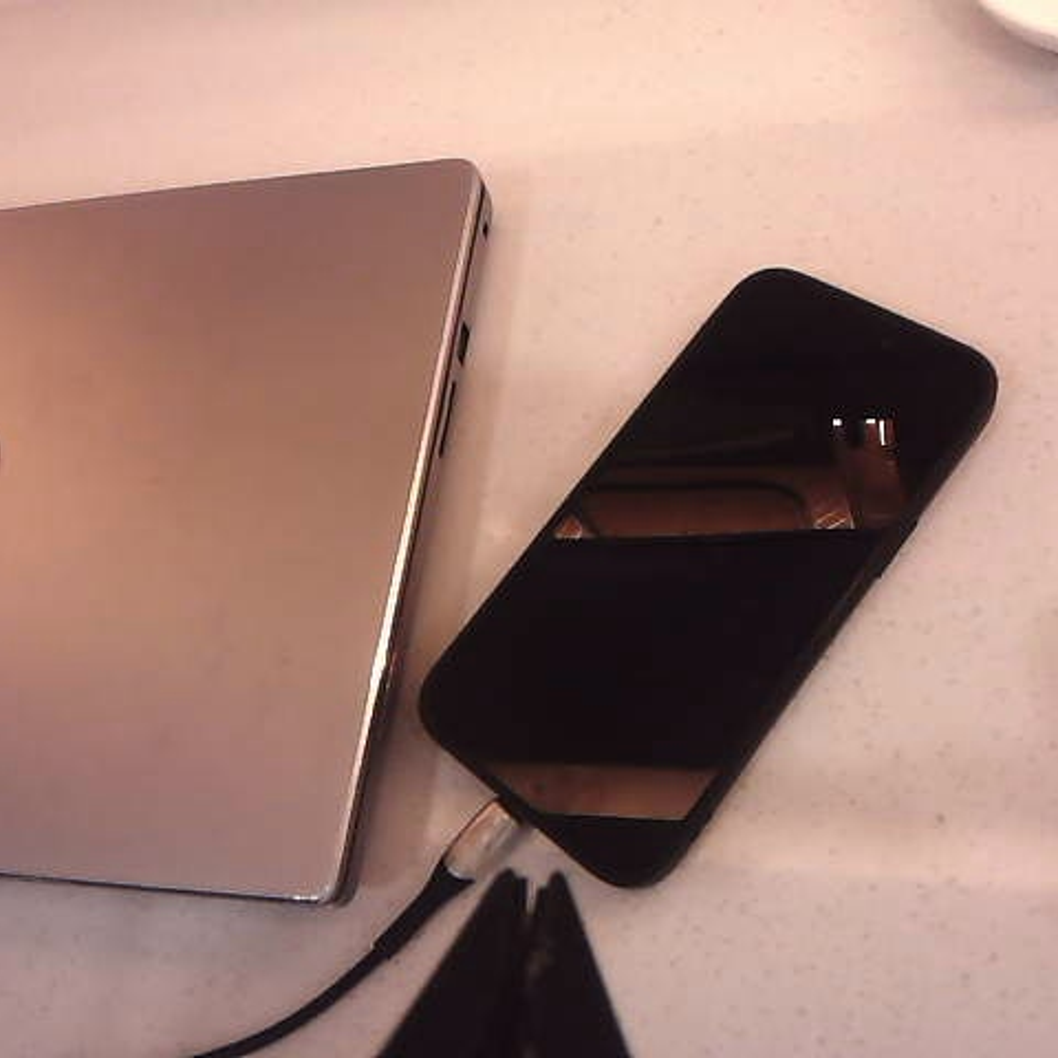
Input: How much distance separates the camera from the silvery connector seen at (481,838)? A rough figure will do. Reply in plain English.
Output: Depth: 24 cm.
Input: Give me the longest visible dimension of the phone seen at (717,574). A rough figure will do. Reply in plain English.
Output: Roughly 16 cm.
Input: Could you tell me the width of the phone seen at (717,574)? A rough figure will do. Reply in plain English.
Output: Something like 8 cm.
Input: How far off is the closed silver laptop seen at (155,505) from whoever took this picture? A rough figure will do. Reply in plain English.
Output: Maybe 29 cm.
